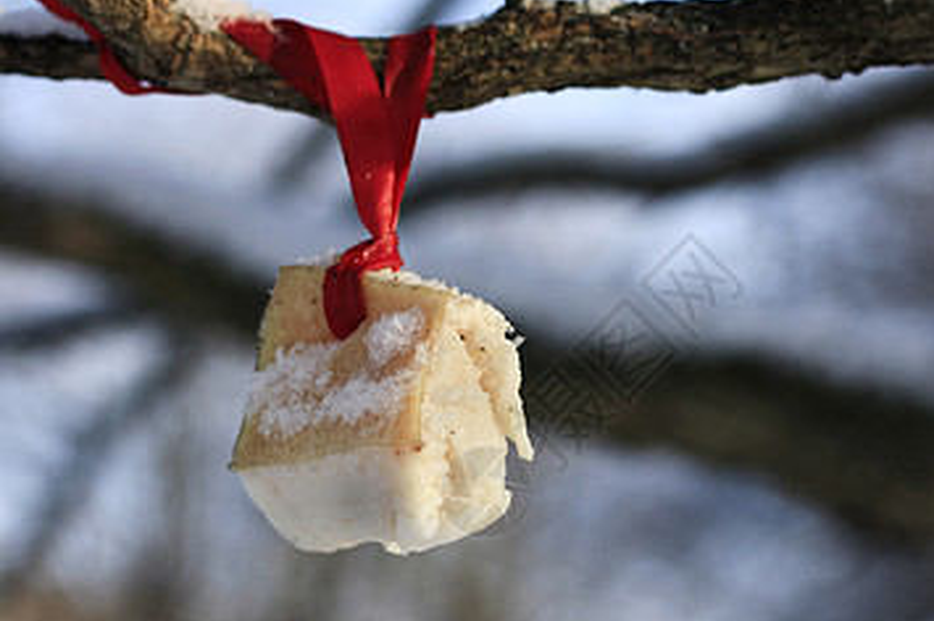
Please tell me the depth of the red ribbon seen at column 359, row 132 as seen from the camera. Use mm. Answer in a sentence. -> The camera is separated from the red ribbon seen at column 359, row 132 by 291 millimeters.
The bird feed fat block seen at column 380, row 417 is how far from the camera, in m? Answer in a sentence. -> From the viewpoint of this photo, the bird feed fat block seen at column 380, row 417 is 0.269 meters away.
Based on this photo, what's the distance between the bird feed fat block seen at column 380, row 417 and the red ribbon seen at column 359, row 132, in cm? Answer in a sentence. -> The vector from the bird feed fat block seen at column 380, row 417 to the red ribbon seen at column 359, row 132 has a length of 5.7 centimeters.
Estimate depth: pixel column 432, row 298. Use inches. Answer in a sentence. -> The range from the camera to pixel column 432, row 298 is 10.9 inches.
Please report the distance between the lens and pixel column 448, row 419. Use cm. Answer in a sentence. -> Pixel column 448, row 419 has a depth from the camera of 27.6 centimeters.
